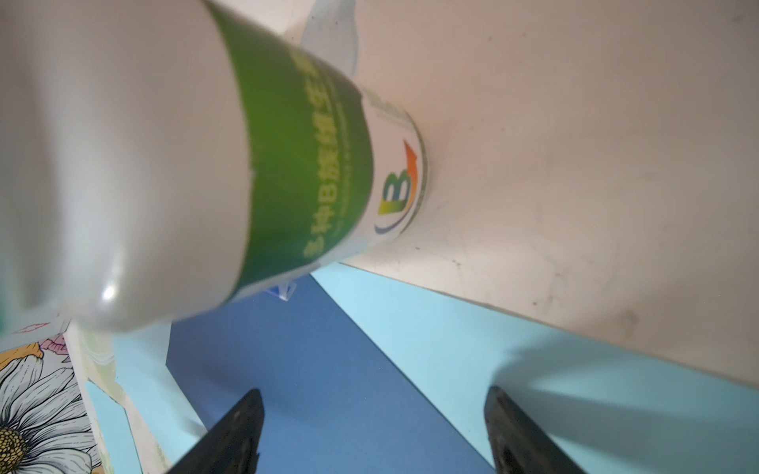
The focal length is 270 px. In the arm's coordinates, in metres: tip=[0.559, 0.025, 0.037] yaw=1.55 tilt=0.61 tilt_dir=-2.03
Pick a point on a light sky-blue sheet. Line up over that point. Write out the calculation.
Light sky-blue sheet: at (452, 340)
Spot straight below the gripper: (407, 357)
Offset right in the picture ≈ 0.019 m
Offset up in the picture ≈ 0.013 m
Picture right, in the arm's axes = (cos(yaw), sin(yaw)) = (cos(1.55), sin(1.55)) = (0.021, 1.000)
Picture up, in the arm's axes = (-sin(yaw), cos(yaw)) = (-1.000, 0.021)
Move = offset right · picture right + offset up · picture up = 0.019 · (0.021, 1.000) + 0.013 · (-1.000, 0.021) = (-0.013, 0.019) m
Target = tip + move = (0.559, 0.025) + (-0.013, 0.019) = (0.546, 0.044) m
Distance to move = √((-0.013)² + 0.019²) = 0.023 m
Lined up already (within 0.02 m)? 0.023 ≥ 0.02, so no
